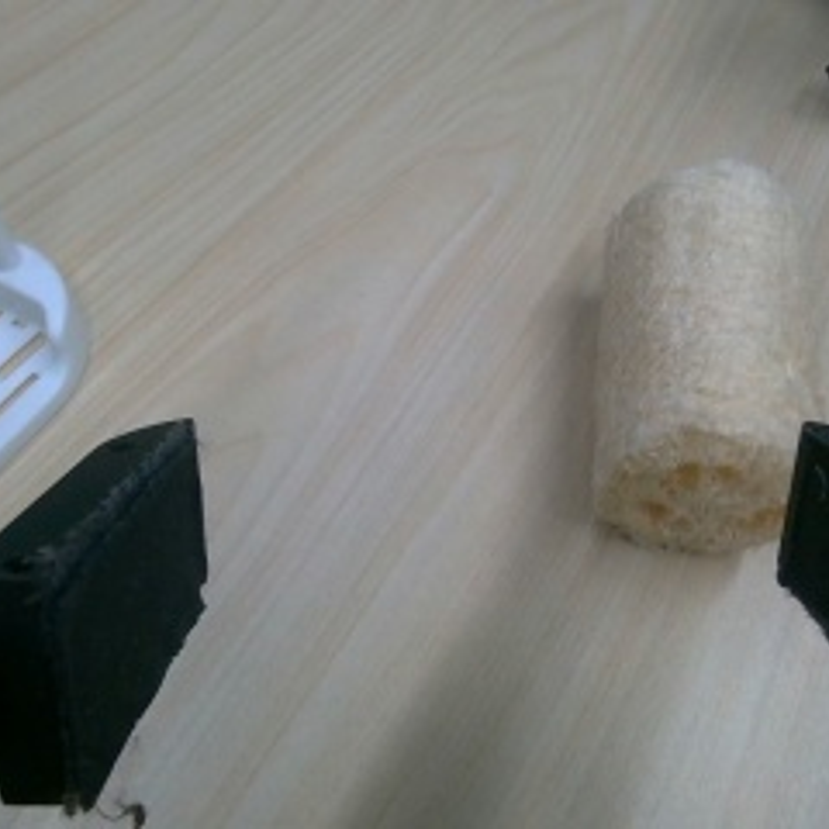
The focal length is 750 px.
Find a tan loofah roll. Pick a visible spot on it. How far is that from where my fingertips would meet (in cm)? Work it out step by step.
Where the fingertips would meet: pixel (492, 464), depth ~ 11.4 cm
Tan loofah roll: pixel (706, 398), depth ~ 14.3 cm
Ahead = object depth - fingertip depth = 14.3 - 11.4 = 2.9 cm
Right of the fingertips ~ 4.4 cm
Down from the fingertips ~ -1.1 cm
Straight-line distance = sqrt(ahead**2 + right**2 + down**2) = sqrt(2.9**2 + 4.4**2 + (-1.1)**2) = 5.4 cm
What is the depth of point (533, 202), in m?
0.242
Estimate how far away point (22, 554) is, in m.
0.065
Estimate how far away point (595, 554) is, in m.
0.176
